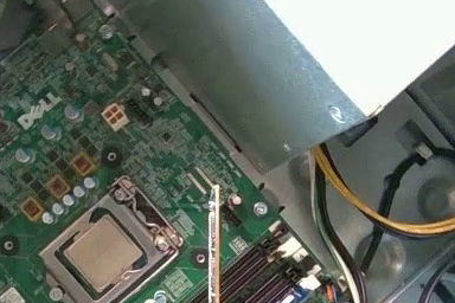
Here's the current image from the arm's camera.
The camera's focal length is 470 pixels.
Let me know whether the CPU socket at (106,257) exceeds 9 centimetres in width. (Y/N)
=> N
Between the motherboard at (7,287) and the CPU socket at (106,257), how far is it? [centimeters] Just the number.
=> 5.8
